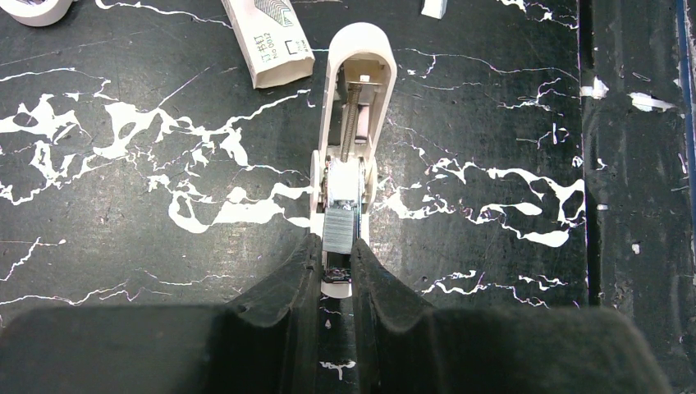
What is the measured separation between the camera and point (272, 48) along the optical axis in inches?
6.27

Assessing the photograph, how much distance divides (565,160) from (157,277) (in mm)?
219

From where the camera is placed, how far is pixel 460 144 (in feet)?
0.62

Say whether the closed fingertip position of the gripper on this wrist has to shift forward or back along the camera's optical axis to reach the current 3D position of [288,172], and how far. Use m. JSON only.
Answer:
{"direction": "forward", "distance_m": 0.023}

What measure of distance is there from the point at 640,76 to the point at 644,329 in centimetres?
15.1

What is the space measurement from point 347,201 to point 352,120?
0.04 meters

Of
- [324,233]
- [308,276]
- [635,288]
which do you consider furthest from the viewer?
[635,288]

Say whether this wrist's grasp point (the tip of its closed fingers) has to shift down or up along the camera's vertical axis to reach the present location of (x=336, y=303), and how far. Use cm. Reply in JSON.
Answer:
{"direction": "down", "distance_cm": 3.1}

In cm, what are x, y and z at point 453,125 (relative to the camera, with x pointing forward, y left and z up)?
(19.0, -6.0, 4.0)

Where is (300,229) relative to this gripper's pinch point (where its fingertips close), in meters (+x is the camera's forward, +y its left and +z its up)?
(0.020, 0.017, 0.004)

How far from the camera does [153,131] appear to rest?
0.17 metres

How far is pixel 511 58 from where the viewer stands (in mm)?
202

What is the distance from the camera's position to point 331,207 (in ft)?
0.51

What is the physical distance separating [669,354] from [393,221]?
0.556 ft

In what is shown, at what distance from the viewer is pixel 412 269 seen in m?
0.17

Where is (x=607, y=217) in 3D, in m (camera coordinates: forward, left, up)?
(0.199, -0.151, -0.010)

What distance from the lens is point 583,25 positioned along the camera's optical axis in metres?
0.22

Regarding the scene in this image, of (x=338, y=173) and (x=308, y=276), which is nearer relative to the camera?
(x=308, y=276)

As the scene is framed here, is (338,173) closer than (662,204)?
Yes

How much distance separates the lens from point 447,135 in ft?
0.62

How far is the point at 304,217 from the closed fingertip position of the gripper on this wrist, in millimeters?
28

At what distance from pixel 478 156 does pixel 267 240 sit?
0.12 metres

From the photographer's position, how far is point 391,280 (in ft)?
0.32

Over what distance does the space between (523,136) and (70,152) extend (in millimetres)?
227

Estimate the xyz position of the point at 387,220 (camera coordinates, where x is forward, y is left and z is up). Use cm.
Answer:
(17.6, -2.3, -1.0)

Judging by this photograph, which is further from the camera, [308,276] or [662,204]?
[662,204]

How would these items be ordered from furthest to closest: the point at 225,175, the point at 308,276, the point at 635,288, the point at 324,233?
the point at 635,288 > the point at 225,175 > the point at 324,233 > the point at 308,276
